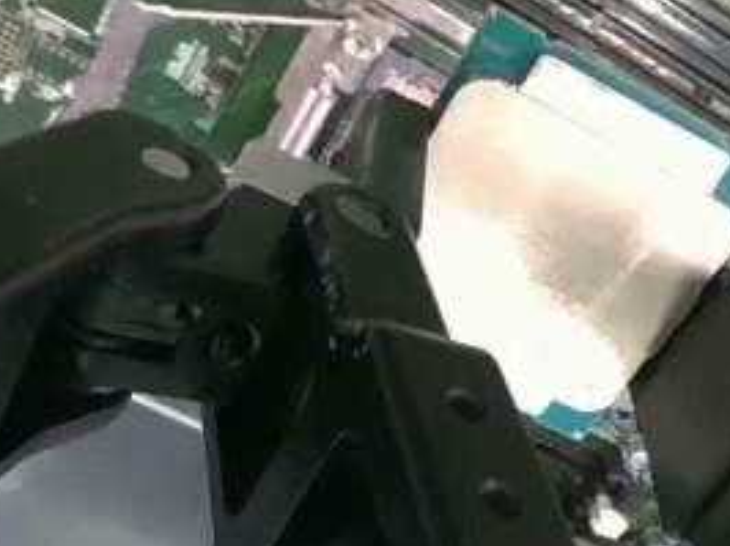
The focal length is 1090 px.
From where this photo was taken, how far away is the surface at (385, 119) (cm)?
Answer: 13.8 cm
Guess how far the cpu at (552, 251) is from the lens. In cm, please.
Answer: 14.1 cm
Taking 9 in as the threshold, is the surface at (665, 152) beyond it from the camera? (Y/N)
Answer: N
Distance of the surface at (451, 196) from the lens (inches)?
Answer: 5.4 in
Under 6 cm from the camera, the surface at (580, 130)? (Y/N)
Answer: N
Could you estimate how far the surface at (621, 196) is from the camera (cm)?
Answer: 13.6 cm
